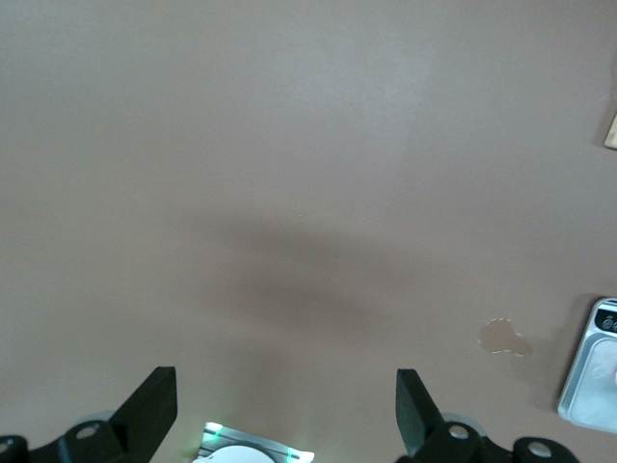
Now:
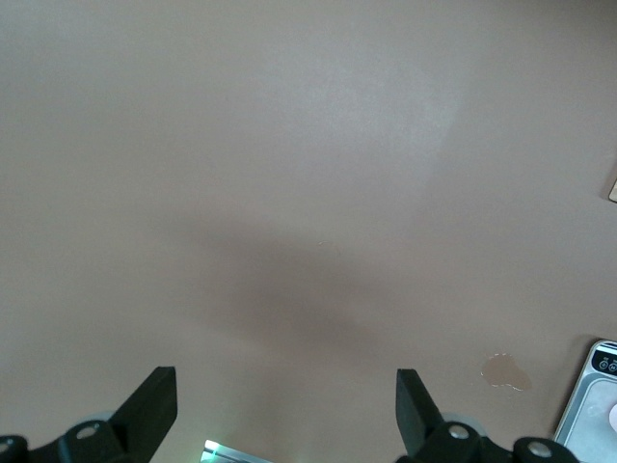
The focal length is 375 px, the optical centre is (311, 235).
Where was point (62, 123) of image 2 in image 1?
[32, 113]
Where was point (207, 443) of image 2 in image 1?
[207, 424]
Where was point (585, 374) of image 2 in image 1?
[588, 335]
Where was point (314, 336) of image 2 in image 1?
[303, 311]
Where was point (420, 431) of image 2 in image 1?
on the gripper
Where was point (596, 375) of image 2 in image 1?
[599, 335]
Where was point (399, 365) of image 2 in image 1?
[392, 336]
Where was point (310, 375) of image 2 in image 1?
[303, 352]
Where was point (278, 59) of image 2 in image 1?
[240, 26]
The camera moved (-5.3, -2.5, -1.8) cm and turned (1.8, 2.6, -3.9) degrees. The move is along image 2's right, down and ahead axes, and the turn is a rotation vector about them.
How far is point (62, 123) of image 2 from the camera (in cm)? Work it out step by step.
Same point in image 1: (32, 113)
Lens distortion: small
Without the rotation = (32, 113) rotated by (-1.8, -2.6, 3.9) degrees = (17, 102)
Shift in x = 17 - 62 = -45 px
Pixels from centre = 17 - 311 = -294 px
Depth = (focal length · move right - pixels from centre · move ahead) / shift = (375 · (-5.3) - (-294) · (-1.8)) / (-45) = (-1987.5 - 529.2) / (-45) = -2516.7 / (-45) = 55.9 cm
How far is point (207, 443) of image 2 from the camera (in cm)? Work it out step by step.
Same point in image 1: (207, 424)
Lens distortion: small
Without the rotation = (207, 424) rotated by (-1.8, -2.6, 3.9) degrees = (173, 434)
Shift in x = 173 - 207 = -34 px
Pixels from centre = 173 - 311 = -138 px
Depth = (focal length · move right - pixels from centre · move ahead) / shift = (375 · (-5.3) - (-138) · (-1.8)) / (-34) = (-1987.5 - 248.4) / (-34) = -2235.9 / (-34) = 65.8 cm
